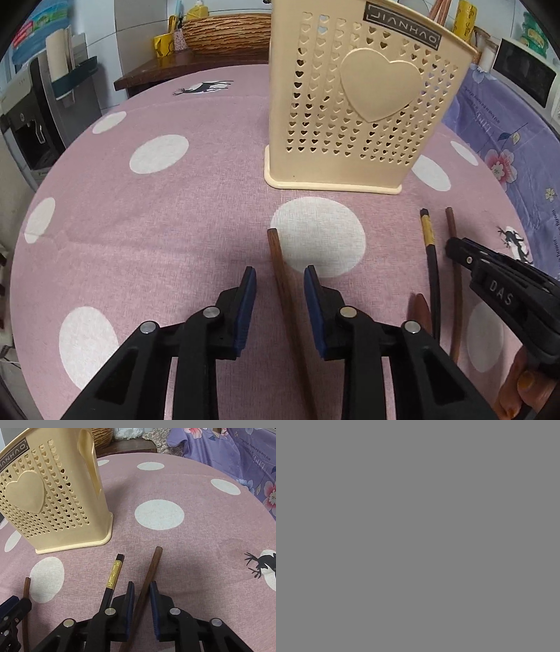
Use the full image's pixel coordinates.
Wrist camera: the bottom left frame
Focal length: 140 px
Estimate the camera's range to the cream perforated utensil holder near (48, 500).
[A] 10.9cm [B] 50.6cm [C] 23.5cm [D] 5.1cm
[A] 10.9cm
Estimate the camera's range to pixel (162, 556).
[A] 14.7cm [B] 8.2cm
[A] 14.7cm
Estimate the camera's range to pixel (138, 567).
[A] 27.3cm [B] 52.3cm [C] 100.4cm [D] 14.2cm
[D] 14.2cm
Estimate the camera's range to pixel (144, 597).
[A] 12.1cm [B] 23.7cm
[A] 12.1cm
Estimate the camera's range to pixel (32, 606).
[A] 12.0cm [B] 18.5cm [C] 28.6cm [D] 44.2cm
[A] 12.0cm
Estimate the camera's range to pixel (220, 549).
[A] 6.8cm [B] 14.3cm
[B] 14.3cm
